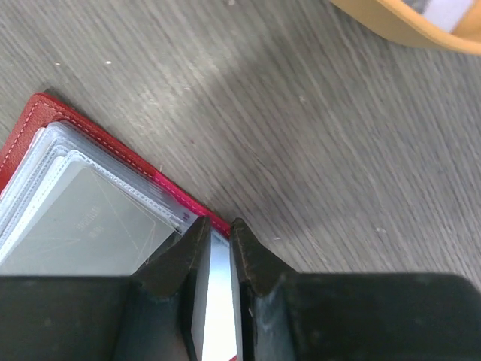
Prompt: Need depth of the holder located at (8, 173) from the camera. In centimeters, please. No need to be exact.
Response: Roughly 14 centimeters.

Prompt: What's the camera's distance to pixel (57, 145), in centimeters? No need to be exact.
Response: About 13 centimeters.

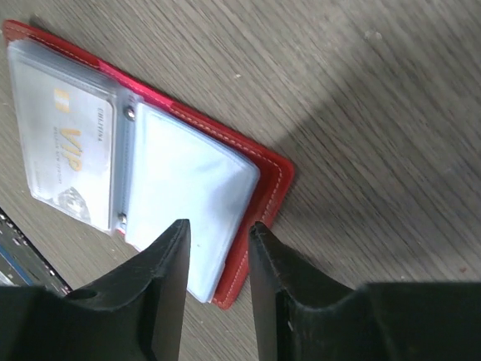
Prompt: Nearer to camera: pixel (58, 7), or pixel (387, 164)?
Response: Going with pixel (387, 164).

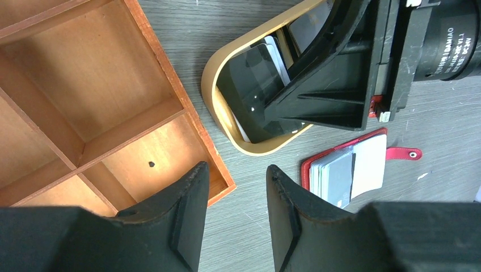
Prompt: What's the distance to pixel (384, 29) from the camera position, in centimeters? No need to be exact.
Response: Roughly 14 centimeters from the viewpoint.

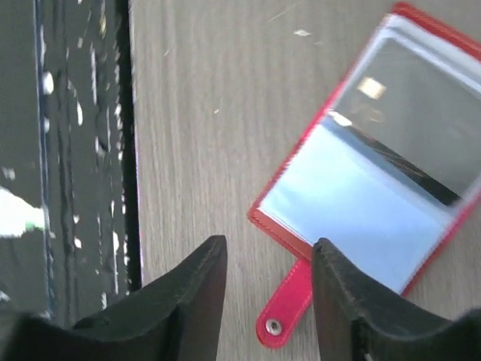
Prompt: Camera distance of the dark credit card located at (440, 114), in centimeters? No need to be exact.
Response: About 22 centimeters.

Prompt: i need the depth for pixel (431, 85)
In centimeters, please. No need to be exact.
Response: Depth: 22 centimeters.

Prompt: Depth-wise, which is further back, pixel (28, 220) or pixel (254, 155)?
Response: I think pixel (28, 220).

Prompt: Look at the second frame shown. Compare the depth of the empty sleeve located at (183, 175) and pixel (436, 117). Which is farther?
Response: That would be the empty sleeve located at (183, 175).

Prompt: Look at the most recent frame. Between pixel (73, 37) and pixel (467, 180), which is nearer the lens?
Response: pixel (467, 180)

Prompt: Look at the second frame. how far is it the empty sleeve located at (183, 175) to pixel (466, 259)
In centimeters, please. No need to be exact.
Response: Straight line: 11 centimeters.

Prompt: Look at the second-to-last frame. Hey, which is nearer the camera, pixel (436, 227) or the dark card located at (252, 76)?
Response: It looks like pixel (436, 227) is nearer.

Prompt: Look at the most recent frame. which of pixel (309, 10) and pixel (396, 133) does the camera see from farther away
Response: It's pixel (309, 10).

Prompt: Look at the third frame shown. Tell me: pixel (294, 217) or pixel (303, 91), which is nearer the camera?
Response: That would be pixel (294, 217).

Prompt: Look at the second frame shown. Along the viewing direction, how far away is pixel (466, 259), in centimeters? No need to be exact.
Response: Close to 12 centimeters.

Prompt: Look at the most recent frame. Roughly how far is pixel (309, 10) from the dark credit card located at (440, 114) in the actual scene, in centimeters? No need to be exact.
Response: approx 10 centimeters

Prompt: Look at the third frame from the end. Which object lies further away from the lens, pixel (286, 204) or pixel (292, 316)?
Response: Pixel (286, 204) is further away.

